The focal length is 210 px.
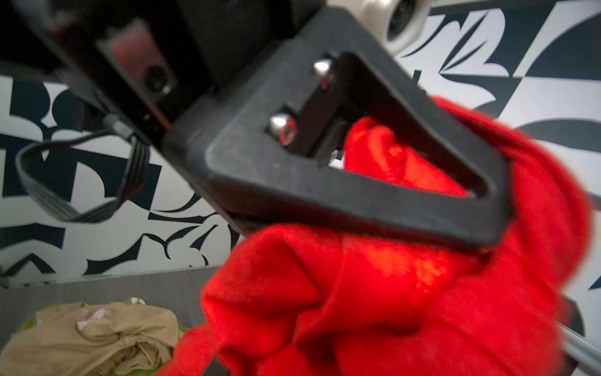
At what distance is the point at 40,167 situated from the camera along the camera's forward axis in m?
0.446

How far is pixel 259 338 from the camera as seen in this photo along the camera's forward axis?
60 mm

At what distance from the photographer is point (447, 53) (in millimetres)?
532

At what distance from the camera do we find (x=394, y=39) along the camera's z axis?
108mm

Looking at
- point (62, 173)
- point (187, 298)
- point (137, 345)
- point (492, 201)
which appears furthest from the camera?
point (187, 298)

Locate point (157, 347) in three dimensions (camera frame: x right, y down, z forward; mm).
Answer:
(-238, 271, 384)

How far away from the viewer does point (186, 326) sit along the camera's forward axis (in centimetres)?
52.3

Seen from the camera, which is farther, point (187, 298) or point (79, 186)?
point (187, 298)

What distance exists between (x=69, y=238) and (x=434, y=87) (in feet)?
3.271

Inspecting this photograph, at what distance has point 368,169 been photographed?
2.43 inches

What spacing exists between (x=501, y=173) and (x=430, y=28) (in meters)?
0.736

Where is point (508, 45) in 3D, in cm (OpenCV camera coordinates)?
(47.3, -28.9, 45.1)

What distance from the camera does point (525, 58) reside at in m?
0.430

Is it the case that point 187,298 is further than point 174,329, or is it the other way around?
point 187,298

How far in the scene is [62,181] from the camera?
1.564 feet

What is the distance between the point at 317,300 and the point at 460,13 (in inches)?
30.09

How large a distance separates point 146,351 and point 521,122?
829 mm

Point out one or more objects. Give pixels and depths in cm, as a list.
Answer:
- beige cloth (97, 338): 34.4 cm
- small pastel cloth (92, 317): 36.5 cm
